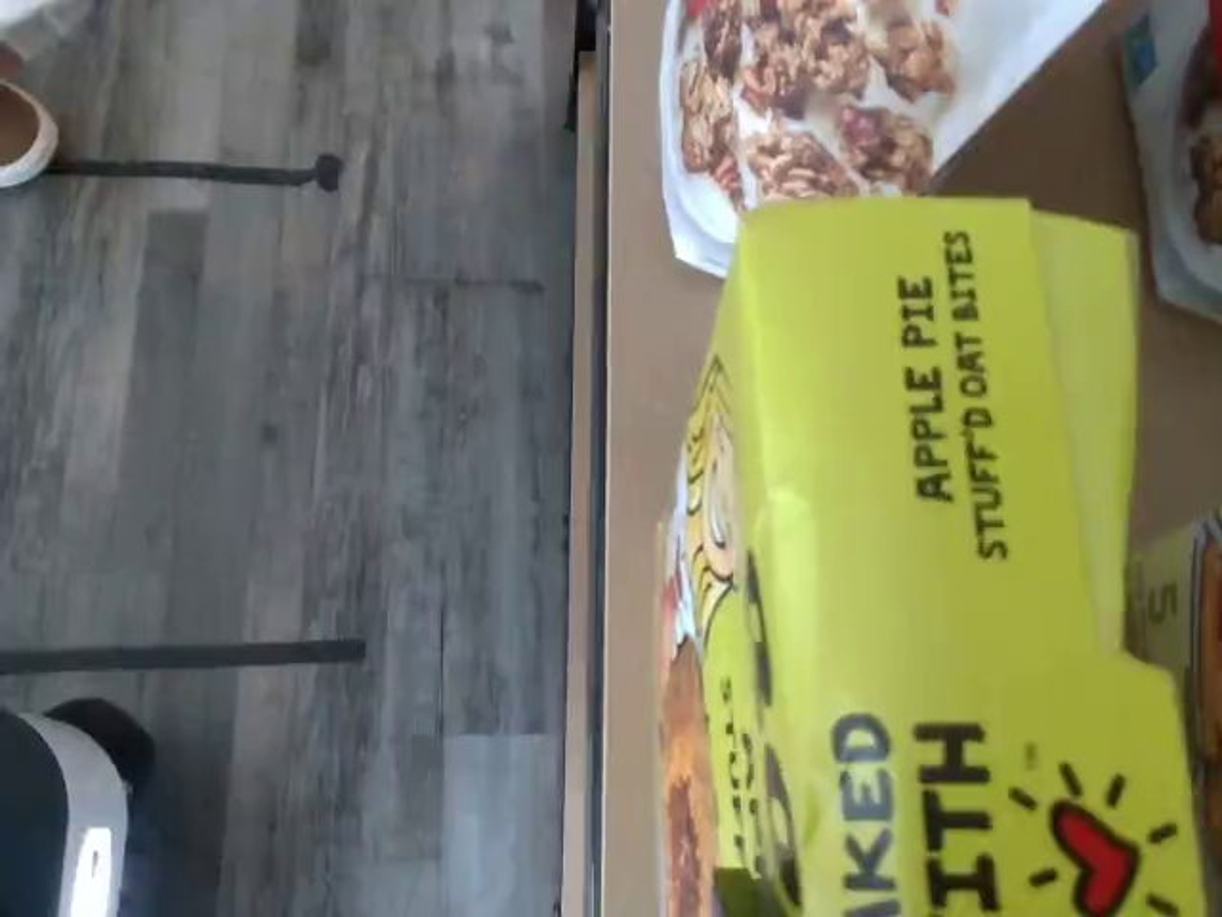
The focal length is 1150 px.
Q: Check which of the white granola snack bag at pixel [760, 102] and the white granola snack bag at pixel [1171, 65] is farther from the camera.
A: The white granola snack bag at pixel [1171, 65]
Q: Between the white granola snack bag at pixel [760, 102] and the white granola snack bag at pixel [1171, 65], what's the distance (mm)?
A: About 131 mm
